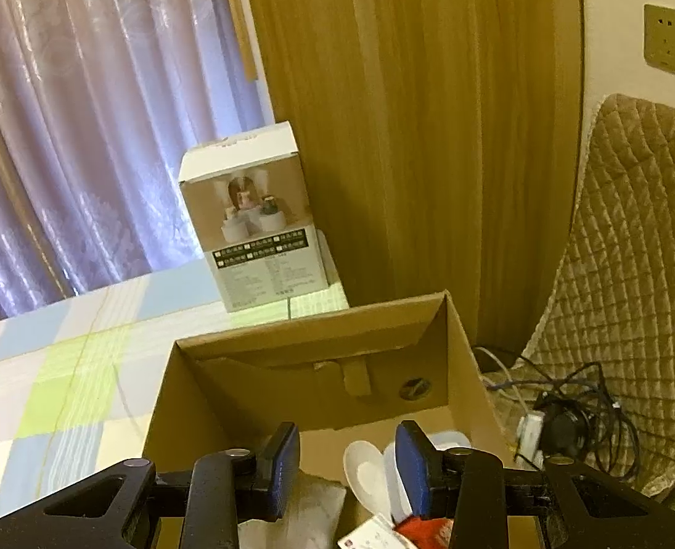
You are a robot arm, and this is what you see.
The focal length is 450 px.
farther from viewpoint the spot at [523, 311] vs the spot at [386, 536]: spot at [523, 311]
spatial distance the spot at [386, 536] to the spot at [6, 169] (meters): 1.549
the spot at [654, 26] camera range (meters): 0.452
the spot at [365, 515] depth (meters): 0.331
